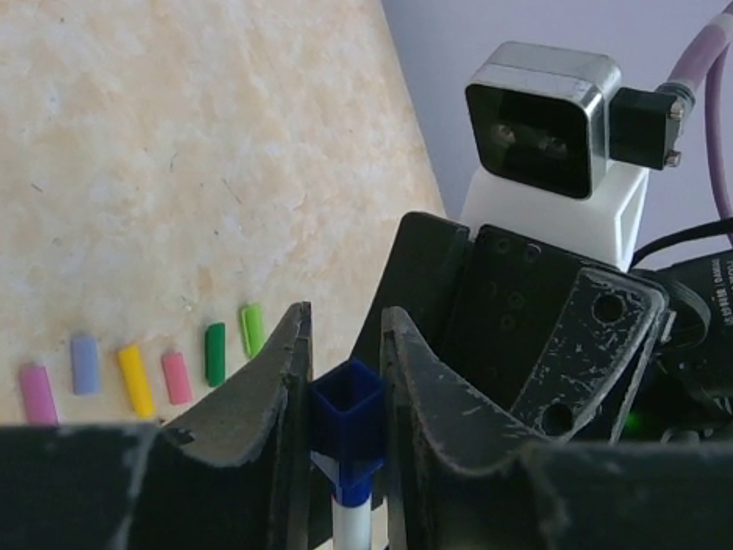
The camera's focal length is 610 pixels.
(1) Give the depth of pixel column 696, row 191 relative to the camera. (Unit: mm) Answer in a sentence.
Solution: Judging by eye, pixel column 696, row 191 is 696mm from the camera.
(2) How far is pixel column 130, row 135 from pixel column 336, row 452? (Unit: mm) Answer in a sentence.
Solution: In the real scene, pixel column 130, row 135 and pixel column 336, row 452 are separated by 322mm, point to point.
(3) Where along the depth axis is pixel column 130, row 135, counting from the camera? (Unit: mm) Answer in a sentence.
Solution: Pixel column 130, row 135 appears at a camera distance of 383mm.
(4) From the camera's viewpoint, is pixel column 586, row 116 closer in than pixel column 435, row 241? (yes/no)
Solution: Yes
